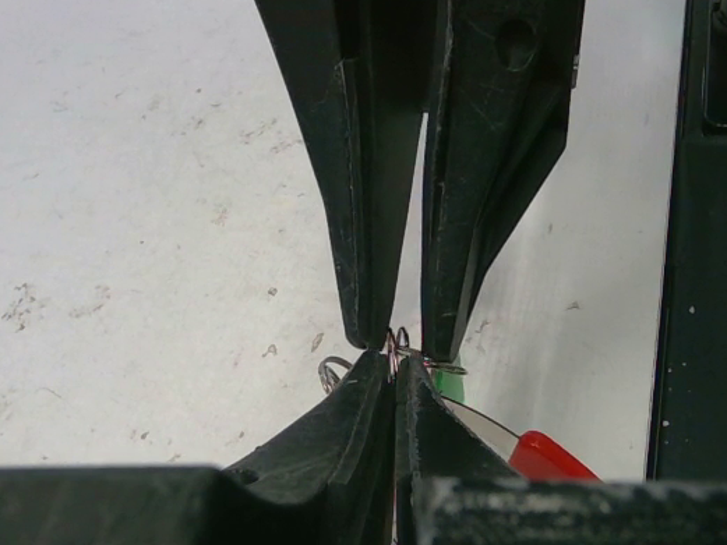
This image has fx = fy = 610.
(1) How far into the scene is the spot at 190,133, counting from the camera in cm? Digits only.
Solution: 44.1
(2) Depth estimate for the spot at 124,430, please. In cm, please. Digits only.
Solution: 29.8
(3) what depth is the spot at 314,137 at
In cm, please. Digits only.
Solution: 14.3
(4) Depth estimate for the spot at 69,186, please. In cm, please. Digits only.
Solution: 43.7
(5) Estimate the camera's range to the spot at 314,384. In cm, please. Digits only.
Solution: 28.6
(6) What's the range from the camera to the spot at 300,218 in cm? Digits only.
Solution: 35.8
